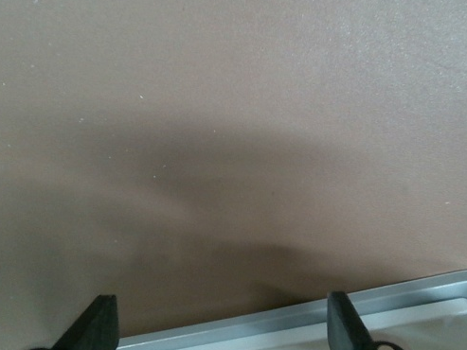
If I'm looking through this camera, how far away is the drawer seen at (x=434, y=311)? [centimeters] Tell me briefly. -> The distance between the lens and the drawer seen at (x=434, y=311) is 17.9 centimeters.
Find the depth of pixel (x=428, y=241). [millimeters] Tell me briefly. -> Pixel (x=428, y=241) is at a depth of 194 millimeters.
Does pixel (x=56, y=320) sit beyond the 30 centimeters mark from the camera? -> no
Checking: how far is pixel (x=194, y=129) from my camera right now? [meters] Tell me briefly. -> From the lens, pixel (x=194, y=129) is about 0.203 meters away.
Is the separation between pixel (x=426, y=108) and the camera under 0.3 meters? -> yes
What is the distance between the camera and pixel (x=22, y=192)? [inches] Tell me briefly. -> From where the picture was taken, pixel (x=22, y=192) is about 9.2 inches away.
